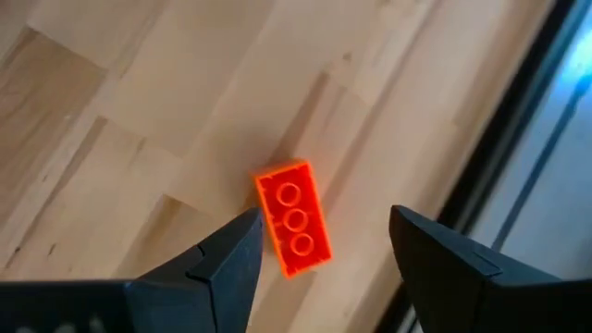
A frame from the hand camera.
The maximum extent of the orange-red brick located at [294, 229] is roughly 6.6 cm.
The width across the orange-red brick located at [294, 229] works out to 3.3 cm.
